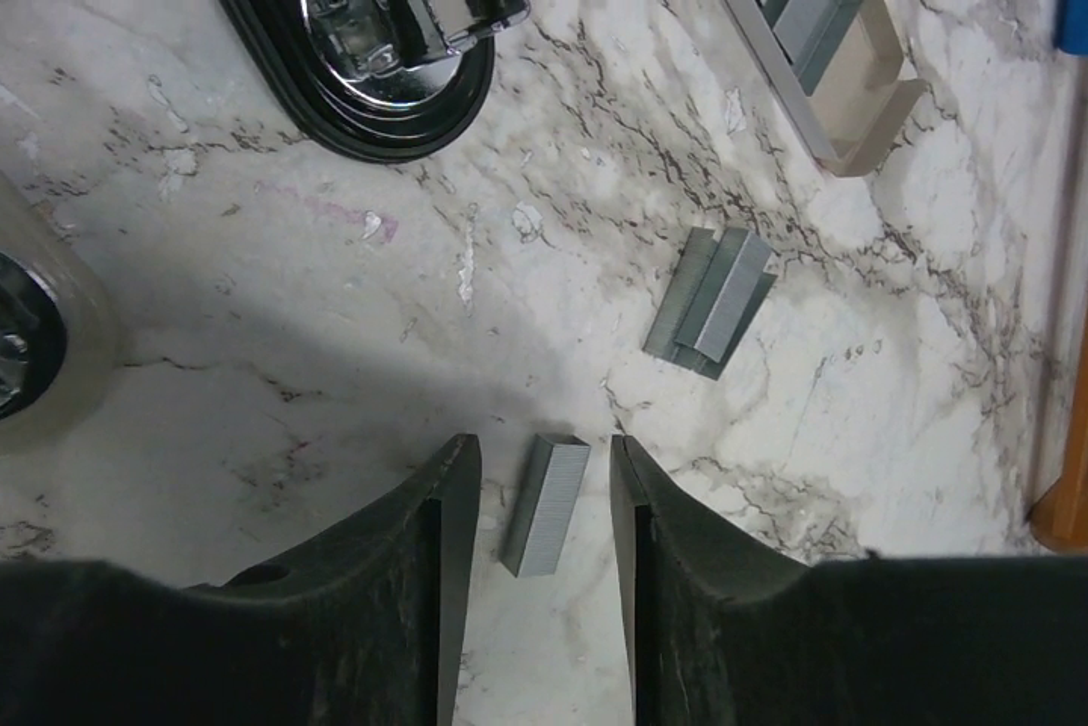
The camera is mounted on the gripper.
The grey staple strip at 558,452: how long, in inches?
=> 1.5 inches
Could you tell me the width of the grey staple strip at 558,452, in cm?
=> 1.4 centimeters
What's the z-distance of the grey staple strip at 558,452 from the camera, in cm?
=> 16.1 centimeters
